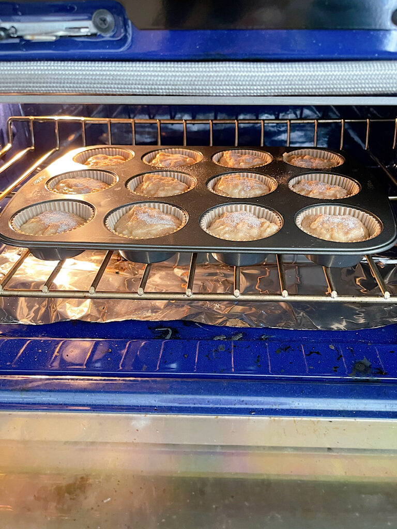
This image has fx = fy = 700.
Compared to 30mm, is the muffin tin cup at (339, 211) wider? yes
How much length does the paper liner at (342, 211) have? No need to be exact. 71mm
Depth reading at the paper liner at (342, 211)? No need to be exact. 603mm
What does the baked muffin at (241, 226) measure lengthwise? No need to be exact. 59mm
